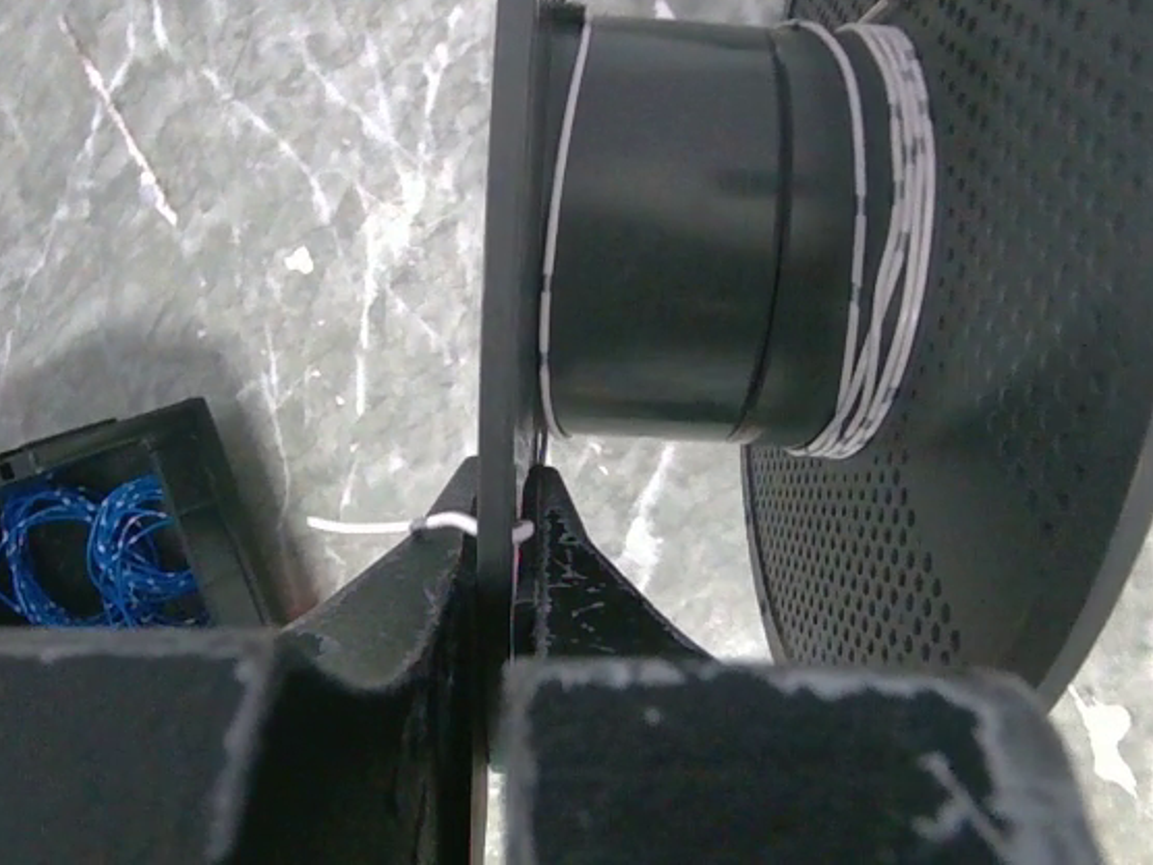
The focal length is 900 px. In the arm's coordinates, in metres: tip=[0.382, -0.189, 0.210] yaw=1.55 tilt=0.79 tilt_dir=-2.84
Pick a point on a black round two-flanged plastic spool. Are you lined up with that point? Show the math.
Black round two-flanged plastic spool: pixel (942, 548)
Spot straight below the gripper: (699, 344)
Error right in the picture ≈ 0.066 m
Error up in the picture ≈ -0.005 m
Picture right, in the arm's axes = (cos(yaw), sin(yaw)) = (cos(1.55), sin(1.55)) = (0.021, 1.000)
Picture up, in the arm's axes = (-sin(yaw), cos(yaw)) = (-1.000, 0.021)
Move = error right × picture right + error up × picture up = 0.066 × (0.021, 1.000) + (-0.005) × (-1.000, 0.021) = (0.006, 0.066) m
New position = tip + move = (0.382, -0.189) + (0.006, 0.066) = (0.388, -0.123) m
Distance to move = √(0.006² + 0.066²) = 0.066 m
Lined up (within 0.02 m)? 0.066 ≥ 0.02, so no
